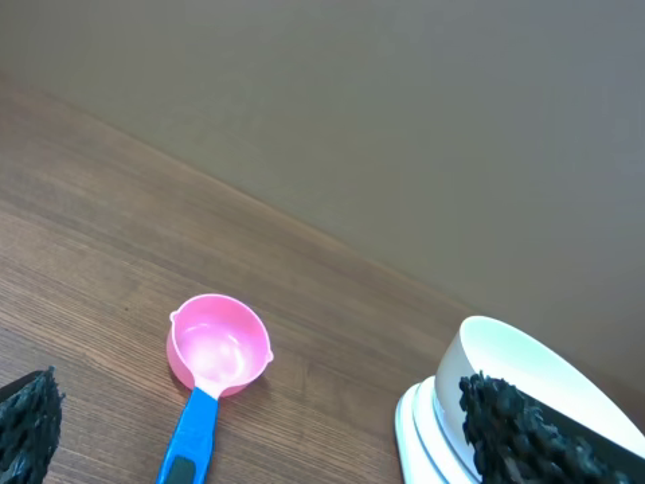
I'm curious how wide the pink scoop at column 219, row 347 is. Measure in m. roughly 0.074 m
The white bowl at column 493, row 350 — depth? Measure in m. roughly 0.387 m
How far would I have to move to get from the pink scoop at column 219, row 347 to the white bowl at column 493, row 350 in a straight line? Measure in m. roughly 0.245 m
